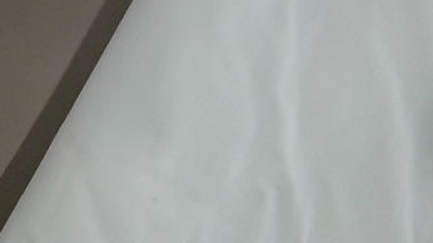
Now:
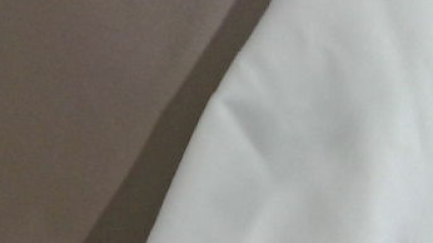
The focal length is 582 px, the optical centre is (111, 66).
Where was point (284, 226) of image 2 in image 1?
out of view
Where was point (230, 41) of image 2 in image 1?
out of view
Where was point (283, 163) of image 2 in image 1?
out of view
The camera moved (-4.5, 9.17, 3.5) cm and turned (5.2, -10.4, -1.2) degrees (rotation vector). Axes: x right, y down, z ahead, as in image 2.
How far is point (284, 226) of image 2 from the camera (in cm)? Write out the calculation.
In image 1: out of view, so can't triangulate
Depth ≈ 18.0 cm
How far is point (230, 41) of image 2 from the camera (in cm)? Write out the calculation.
In image 1: out of view, so can't triangulate
Depth ≈ 18.0 cm
